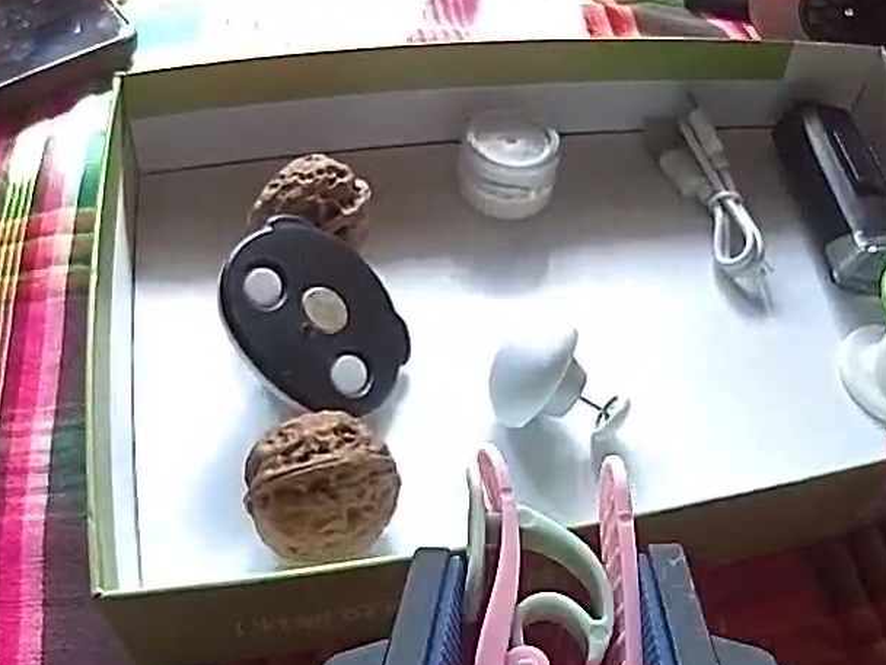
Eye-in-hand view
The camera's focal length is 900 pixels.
1. If the image were flipped left-to-right, on which side of the black oval fob would the phone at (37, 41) be, left or right?
A: left
B: right
B
2. To push the phone away from the black oval fob, which side of the phone does my hand go on, left or right, from the camera's view?
A: left
B: right
B
3. If a gradient fades the image to black at its bottom edge, which of the black oval fob or the phone would be dimmed more?
A: the black oval fob
B: the phone
A
4. If each half of the frame held a separate inventory, which half's inventory, right or left, would contain the box at (749, 449)?
A: left
B: right
B
5. Splitting the photo down the middle, which half would be safe to throw away if the part of the box at (749, 449) is needed, right or left?
A: right
B: left
B
